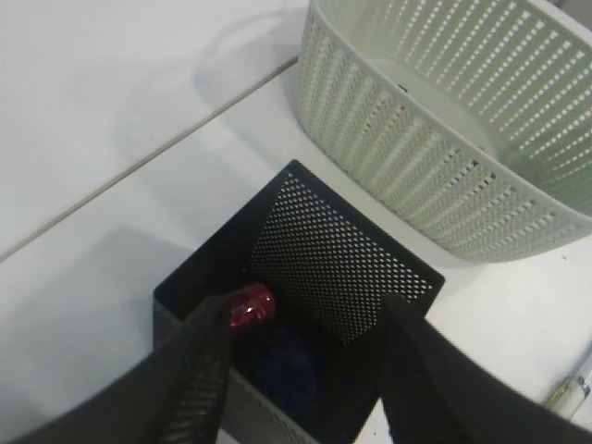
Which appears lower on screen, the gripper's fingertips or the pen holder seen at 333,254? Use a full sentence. The gripper's fingertips are lower in the 2D image.
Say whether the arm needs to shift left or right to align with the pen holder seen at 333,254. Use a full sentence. Relative to my fingers, the pen holder seen at 333,254 is on my right.
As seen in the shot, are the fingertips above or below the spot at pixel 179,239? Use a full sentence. In the shot, the fingertips are below the spot at pixel 179,239.
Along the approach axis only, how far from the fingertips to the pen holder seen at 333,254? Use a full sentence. Projected onto the approach axis, the distance from the fingertips to the pen holder seen at 333,254 comes to 7 centimeters.
